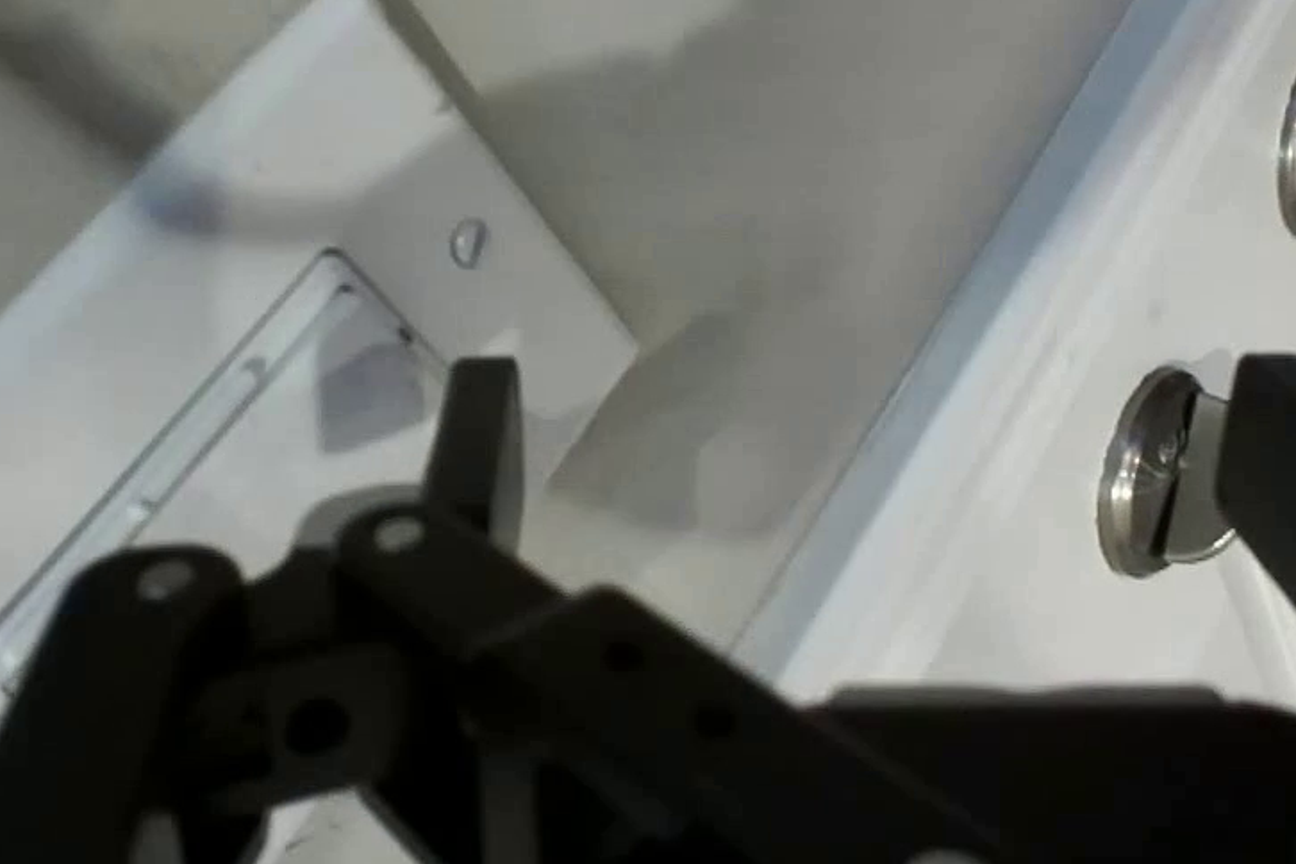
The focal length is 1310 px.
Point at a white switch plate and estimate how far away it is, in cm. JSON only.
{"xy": [188, 390], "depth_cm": 15.9}
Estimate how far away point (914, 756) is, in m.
0.09
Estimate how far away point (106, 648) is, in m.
0.10
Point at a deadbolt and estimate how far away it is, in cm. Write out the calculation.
Pixel: (1164, 523)
Edges: (1158, 368), (1166, 564)
Apparent size = sqrt((1166 - 1158)^2 + (564 - 368)^2) = 196 px
Physical size ≈ 5.7 cm
Depth = focal length * physical size / apparent size = 1310 * 5.7 / 196 = 38.1 cm
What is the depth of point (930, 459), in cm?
26.6
